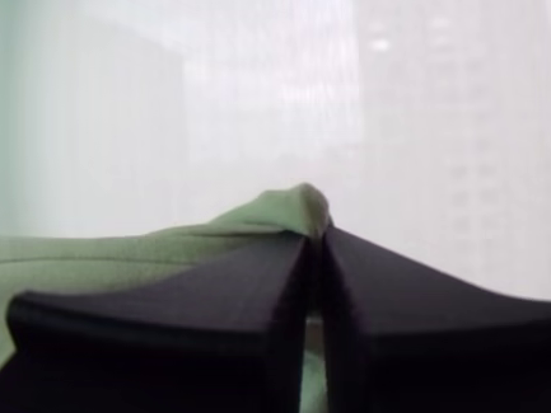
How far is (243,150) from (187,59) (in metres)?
0.19

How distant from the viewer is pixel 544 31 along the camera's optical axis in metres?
0.56

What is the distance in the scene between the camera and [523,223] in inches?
23.62

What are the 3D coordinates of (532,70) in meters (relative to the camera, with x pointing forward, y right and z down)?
(0.570, 0.399, -0.198)

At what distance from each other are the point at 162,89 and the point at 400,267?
736 millimetres

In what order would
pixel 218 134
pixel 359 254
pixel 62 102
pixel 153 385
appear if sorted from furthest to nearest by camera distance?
pixel 62 102
pixel 218 134
pixel 359 254
pixel 153 385

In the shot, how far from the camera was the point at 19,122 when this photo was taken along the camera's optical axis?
0.85 meters

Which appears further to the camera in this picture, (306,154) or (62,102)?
(62,102)

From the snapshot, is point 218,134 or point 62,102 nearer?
point 218,134

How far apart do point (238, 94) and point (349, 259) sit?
0.66 meters

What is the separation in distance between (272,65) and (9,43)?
0.67 metres

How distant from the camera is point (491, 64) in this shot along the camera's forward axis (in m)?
0.59

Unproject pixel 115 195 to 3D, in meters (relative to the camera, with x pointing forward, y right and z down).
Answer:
(0.785, -0.300, -0.013)

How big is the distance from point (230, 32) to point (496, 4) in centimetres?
44.6

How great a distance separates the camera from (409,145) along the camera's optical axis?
2.089 ft

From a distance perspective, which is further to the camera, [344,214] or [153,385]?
[344,214]

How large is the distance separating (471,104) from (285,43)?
0.31 m

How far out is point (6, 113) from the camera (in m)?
0.86

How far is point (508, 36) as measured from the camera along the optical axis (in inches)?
22.58

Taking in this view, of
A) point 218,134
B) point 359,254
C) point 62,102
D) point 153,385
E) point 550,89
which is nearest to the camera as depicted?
point 153,385

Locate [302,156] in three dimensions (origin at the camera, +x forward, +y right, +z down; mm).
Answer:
(683, 42, -78)

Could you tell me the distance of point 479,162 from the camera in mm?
610

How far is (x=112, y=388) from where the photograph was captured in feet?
0.14
